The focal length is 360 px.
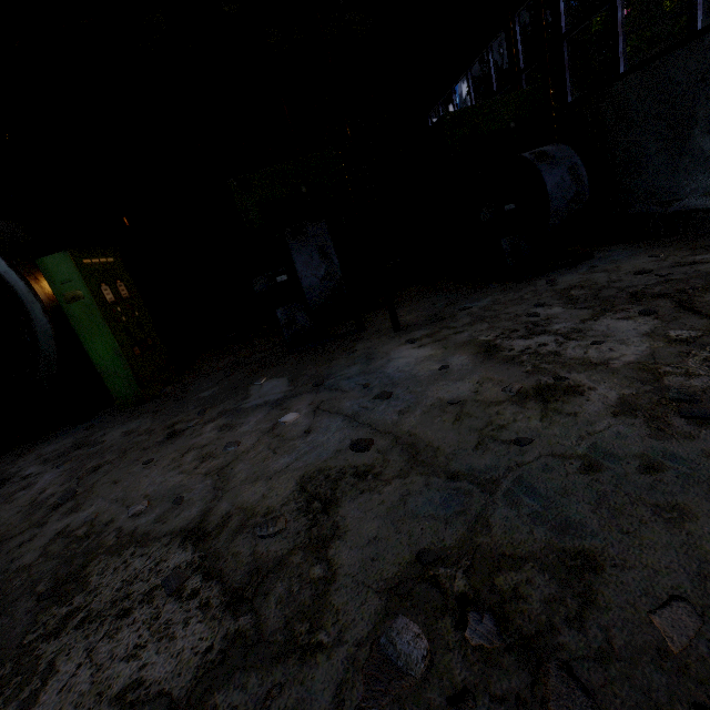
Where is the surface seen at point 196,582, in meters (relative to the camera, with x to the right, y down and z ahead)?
(-0.89, 1.28, 2.00)

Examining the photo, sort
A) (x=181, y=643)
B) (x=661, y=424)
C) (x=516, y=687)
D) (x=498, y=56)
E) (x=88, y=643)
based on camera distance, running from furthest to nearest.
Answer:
(x=498, y=56) → (x=661, y=424) → (x=88, y=643) → (x=181, y=643) → (x=516, y=687)

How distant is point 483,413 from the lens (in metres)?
2.72

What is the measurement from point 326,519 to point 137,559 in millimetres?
1309

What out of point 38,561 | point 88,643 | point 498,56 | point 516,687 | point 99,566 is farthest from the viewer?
point 498,56

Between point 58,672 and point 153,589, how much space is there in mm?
470

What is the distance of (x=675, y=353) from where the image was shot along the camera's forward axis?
107 inches

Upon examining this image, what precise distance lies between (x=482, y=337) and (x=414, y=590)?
3095 mm

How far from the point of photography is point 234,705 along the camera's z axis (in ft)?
4.54

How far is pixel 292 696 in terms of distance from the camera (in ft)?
4.45

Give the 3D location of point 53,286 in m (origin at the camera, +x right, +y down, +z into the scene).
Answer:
(-4.29, -0.97, 5.05)

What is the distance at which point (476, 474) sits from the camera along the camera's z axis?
7.06ft

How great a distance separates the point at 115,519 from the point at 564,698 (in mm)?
3093

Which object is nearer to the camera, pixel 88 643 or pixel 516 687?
pixel 516 687

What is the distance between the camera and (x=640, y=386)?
97.3 inches

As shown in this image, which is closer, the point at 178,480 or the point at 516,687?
the point at 516,687

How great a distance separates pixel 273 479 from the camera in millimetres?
2713

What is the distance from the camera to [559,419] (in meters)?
2.39

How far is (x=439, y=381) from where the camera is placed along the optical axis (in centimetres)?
344

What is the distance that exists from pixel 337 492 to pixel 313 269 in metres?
3.76

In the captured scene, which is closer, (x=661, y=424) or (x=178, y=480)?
(x=661, y=424)

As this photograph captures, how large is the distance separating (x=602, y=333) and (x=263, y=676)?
3.67m

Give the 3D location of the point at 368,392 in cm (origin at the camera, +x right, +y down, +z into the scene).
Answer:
(14, 38, 367)
